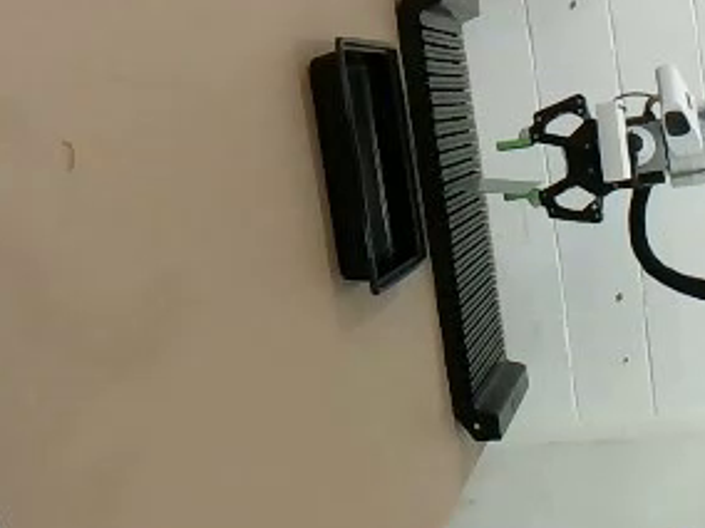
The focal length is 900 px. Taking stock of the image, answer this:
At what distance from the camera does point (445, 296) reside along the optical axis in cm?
89.3

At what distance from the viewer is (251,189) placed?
0.543m

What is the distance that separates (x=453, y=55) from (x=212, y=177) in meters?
0.519

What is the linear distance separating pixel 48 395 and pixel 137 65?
174 millimetres

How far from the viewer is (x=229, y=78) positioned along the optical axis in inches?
20.73

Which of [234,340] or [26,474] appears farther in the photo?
[234,340]

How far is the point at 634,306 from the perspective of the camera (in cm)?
200.4

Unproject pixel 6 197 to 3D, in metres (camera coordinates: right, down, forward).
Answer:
(-0.138, -0.027, 0.340)

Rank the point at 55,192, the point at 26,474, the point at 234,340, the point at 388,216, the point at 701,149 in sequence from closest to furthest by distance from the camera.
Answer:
the point at 26,474 → the point at 55,192 → the point at 234,340 → the point at 388,216 → the point at 701,149

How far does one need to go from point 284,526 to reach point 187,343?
14.9 cm

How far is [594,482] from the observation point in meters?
2.088

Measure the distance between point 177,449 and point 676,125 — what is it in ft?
2.005

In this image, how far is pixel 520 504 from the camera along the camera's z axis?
216.8 cm

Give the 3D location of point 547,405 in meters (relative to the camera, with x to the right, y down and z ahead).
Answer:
(0.467, 0.341, 2.115)

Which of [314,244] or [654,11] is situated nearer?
[314,244]

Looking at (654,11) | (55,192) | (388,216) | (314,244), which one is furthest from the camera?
(654,11)

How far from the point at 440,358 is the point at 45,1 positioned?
594 mm

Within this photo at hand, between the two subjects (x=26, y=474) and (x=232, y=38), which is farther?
(x=232, y=38)

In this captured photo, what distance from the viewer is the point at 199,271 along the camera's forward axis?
0.478 metres

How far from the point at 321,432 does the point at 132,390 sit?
0.220 metres

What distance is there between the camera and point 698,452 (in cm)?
198.3

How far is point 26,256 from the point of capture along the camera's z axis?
1.142 ft

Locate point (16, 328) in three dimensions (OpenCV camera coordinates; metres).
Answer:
(-0.133, 0.024, 0.338)
